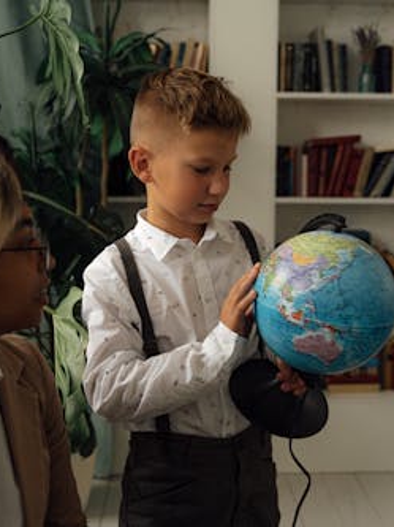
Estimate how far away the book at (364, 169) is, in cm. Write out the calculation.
Opposite edges: (370, 147), (357, 197)
Real size: about 24.8 cm
Size in pixels = sqrt((370 - 357)^2 + (197 - 147)^2) = 52 px
Focal length: about 770 px
Depth = focal length * real size / size in pixels = 770 * 24.8 / 52 = 367.2 cm
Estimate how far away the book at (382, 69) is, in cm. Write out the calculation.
Opposite edges: (383, 44), (381, 93)
Real size: about 23.1 cm
Size in pixels = sqrt((383 - 381)^2 + (93 - 44)^2) = 49 px
Depth = focal length * real size / size in pixels = 770 * 23.1 / 49 = 363.0 cm
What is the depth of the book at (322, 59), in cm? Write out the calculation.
Opposite edges: (315, 28), (329, 92)
Real size: about 30.9 cm
Size in pixels = sqrt((329 - 315)^2 + (92 - 28)^2) = 66 px
Depth = focal length * real size / size in pixels = 770 * 30.9 / 66 = 360.5 cm
